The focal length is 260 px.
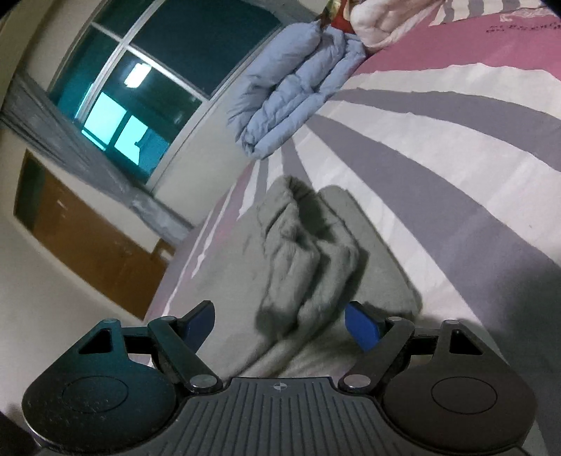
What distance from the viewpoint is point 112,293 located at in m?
2.097

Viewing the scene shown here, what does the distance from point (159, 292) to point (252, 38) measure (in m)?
1.648

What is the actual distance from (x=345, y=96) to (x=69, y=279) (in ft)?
9.122

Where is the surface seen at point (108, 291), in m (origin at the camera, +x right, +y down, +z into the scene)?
(-1.668, 0.502, 2.083)

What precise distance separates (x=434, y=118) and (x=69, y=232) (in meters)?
2.592

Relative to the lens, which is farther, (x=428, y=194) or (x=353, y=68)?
(x=353, y=68)

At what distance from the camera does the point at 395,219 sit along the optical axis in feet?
0.629

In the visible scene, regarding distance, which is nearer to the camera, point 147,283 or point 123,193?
point 123,193

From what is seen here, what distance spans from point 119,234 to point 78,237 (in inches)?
18.76

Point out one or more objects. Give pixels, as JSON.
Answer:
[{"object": "pants", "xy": [305, 259]}]

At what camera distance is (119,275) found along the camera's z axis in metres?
2.007

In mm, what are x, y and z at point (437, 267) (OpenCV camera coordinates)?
(94, 17, 138)

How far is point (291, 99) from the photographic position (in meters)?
0.745

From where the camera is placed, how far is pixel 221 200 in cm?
123.3

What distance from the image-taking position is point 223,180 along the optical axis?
1.755 meters

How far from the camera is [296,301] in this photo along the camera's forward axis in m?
0.146

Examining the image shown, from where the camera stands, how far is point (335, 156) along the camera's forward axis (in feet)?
1.205

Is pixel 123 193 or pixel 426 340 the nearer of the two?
pixel 426 340
